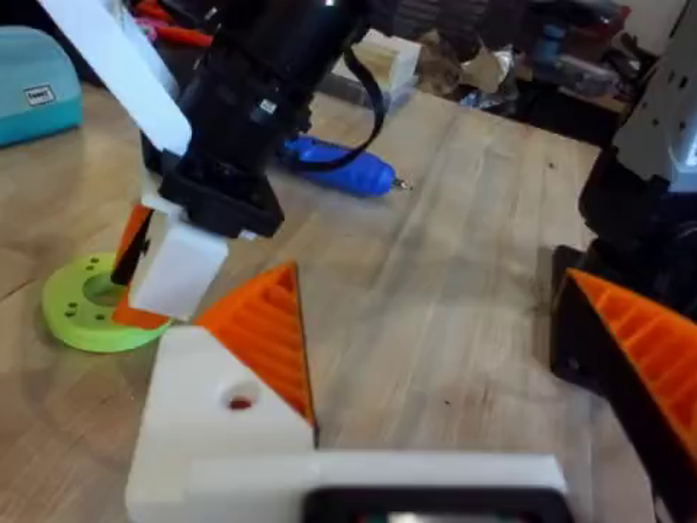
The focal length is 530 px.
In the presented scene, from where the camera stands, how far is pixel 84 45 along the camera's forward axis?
210 millimetres

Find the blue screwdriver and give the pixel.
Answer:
(343,173)

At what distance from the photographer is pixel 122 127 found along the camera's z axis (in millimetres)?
606

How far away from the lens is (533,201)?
69.3 cm

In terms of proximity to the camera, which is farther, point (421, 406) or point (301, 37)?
point (421, 406)

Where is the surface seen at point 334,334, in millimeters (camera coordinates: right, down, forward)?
(-11, 57, 409)

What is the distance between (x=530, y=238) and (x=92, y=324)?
0.465 meters

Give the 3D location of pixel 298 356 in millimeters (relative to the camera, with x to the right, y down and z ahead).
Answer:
(-12, 23, 127)

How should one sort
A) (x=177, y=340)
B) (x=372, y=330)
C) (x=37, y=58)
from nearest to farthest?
(x=177, y=340) → (x=372, y=330) → (x=37, y=58)

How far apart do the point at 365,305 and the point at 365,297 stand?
1.1cm

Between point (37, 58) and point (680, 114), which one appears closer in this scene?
point (680, 114)

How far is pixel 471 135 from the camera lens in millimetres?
842

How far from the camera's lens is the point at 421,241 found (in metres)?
0.549

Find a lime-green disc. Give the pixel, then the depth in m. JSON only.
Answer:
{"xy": [95, 307], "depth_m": 0.344}

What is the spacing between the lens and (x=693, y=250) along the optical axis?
0.397 meters

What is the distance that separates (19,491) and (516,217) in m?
0.558

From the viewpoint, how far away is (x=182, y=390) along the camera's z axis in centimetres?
10.8

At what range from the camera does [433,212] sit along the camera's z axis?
60.8 cm

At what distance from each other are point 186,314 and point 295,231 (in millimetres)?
237
